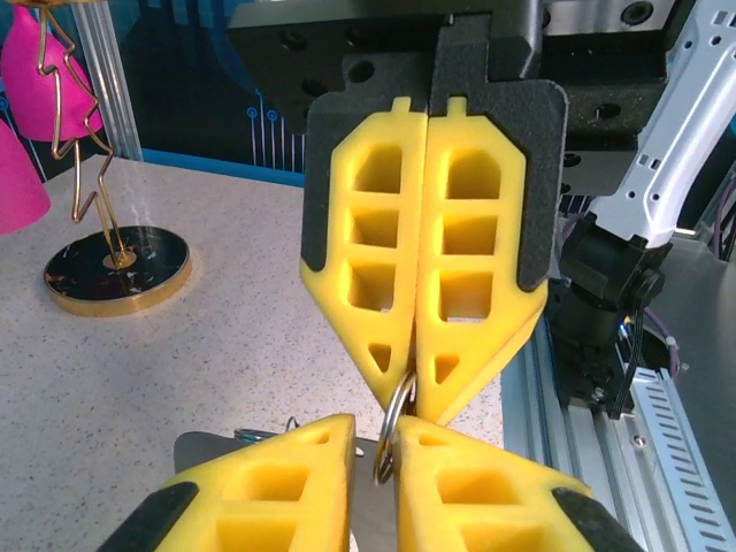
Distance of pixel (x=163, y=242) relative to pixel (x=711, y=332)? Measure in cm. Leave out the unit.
67.4
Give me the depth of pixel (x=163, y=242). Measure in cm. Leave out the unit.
56.0
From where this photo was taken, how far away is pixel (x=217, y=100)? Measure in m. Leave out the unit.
0.769
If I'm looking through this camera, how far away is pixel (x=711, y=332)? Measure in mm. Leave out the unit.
526
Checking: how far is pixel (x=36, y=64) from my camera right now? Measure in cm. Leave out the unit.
44.7
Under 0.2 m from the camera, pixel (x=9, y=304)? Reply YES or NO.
NO.
